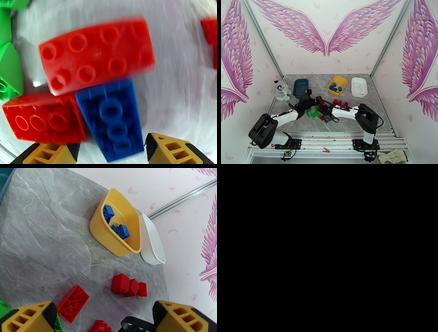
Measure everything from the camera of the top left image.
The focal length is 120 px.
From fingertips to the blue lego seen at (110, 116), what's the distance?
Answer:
I estimate 3.8 cm.
